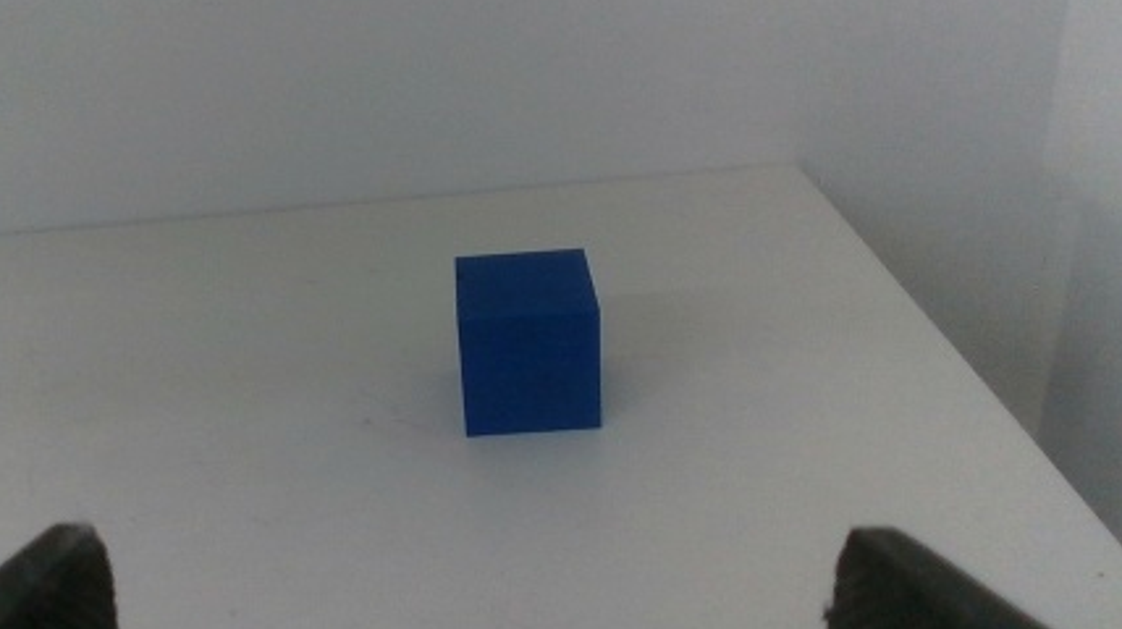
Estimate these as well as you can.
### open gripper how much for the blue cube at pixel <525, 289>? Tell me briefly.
Just about 50 millimetres.

